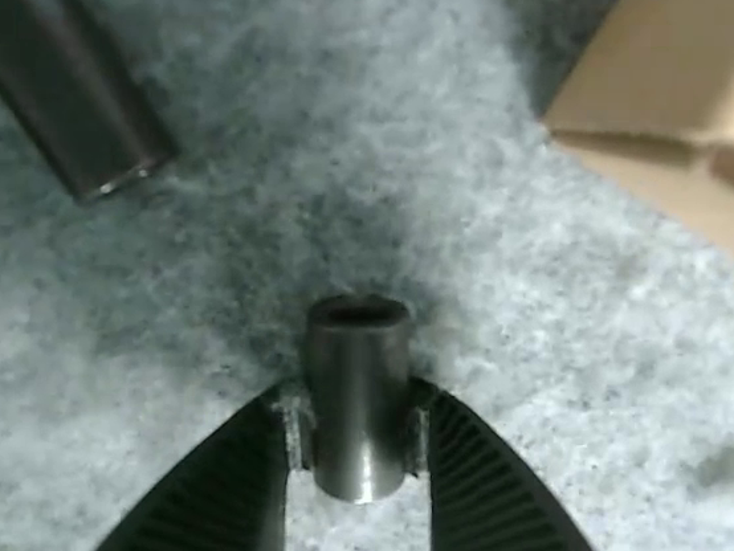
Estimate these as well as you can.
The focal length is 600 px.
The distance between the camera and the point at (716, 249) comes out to 4.0 in.
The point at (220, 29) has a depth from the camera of 3.6 in.
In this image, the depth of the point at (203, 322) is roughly 4.2 in.
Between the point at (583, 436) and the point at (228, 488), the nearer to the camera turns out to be the point at (228, 488).
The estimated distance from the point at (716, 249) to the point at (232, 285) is 3.3 in.
